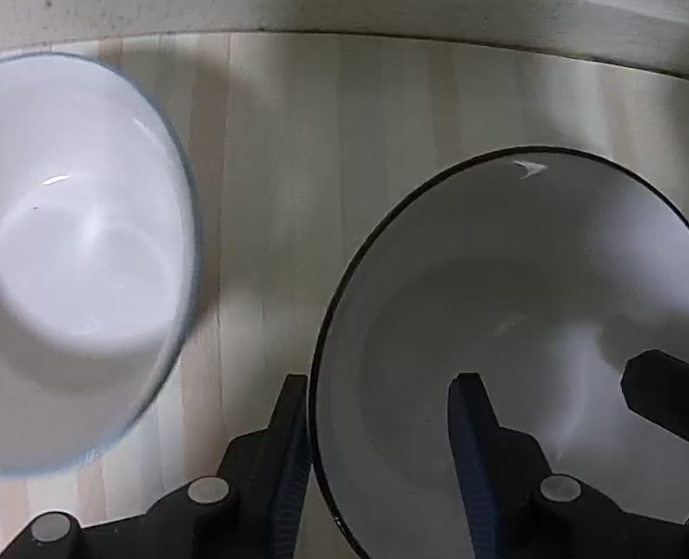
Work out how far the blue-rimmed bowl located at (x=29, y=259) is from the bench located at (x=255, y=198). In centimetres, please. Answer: approx 9.8 centimetres
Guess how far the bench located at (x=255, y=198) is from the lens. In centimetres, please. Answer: Somewhere near 20.5 centimetres.
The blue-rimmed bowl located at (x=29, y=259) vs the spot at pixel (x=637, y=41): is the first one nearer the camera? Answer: yep
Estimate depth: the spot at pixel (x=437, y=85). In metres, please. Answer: The spot at pixel (x=437, y=85) sits about 0.221 metres away.
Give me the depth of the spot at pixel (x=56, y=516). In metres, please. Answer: Depth: 0.070 metres.
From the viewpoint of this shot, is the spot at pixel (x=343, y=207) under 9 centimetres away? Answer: nope
